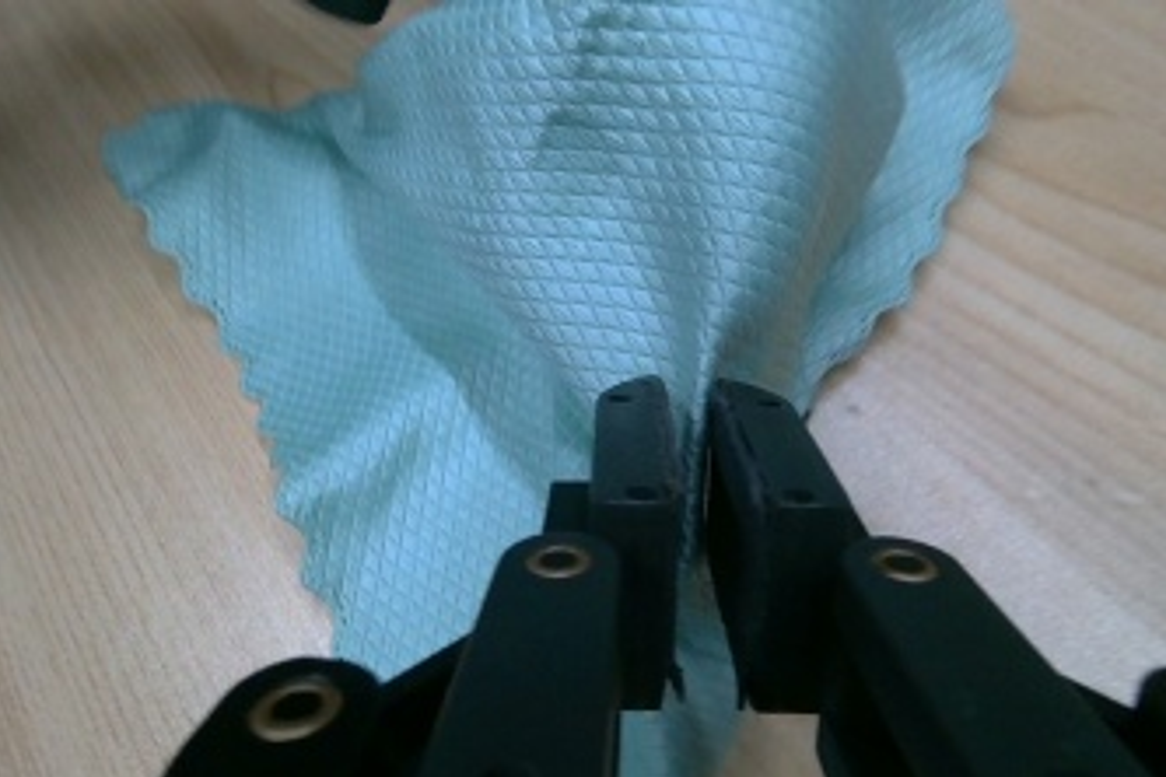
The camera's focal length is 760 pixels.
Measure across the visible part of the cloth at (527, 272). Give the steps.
Physical size ~ 17.4 cm
Edge pixels: (261, 399), (1011, 45)
Size in pixels = sqrt((1011 - 261)**2 + (399 - 45)**2) = 829 px
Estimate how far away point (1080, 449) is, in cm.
12.9
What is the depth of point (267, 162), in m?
0.178
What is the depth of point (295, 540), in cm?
14.1
